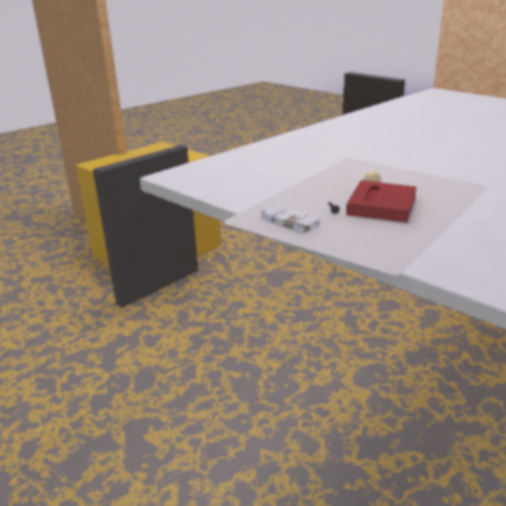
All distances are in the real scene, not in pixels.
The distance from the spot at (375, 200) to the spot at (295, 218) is 16.7 centimeters.
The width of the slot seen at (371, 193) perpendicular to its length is 2.1 centimeters.
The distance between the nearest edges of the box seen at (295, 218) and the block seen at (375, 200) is 7.1 centimeters.
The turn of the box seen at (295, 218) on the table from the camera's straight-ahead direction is 45 degrees.
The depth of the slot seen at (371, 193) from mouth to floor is 0.9 centimeters.
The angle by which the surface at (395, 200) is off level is 0 degrees.
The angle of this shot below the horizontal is 27 degrees.
